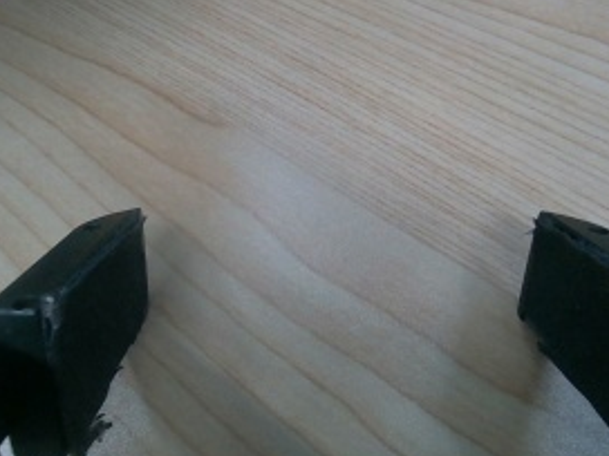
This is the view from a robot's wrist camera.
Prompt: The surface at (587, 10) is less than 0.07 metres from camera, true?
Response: no

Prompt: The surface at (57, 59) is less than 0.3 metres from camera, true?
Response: yes

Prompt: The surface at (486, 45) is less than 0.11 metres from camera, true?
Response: no

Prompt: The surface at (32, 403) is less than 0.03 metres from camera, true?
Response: no

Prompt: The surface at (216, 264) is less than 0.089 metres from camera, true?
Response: no

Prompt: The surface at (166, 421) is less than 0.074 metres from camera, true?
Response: no

